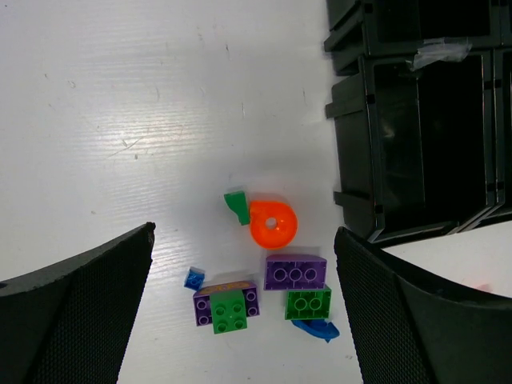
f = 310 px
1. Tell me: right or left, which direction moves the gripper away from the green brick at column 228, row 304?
right
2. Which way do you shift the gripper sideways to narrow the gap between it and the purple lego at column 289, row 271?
right
